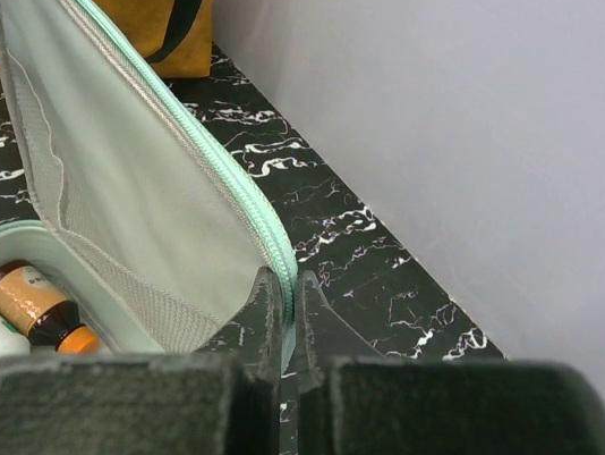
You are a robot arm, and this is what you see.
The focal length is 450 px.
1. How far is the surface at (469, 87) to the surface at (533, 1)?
Around 9.8 cm.
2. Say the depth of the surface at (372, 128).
Around 60.1 cm.
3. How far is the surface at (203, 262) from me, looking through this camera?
Around 18.4 cm.
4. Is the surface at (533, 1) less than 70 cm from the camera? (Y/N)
Y.
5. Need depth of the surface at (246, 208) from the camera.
Around 13.9 cm.
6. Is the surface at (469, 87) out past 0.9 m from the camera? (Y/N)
N.
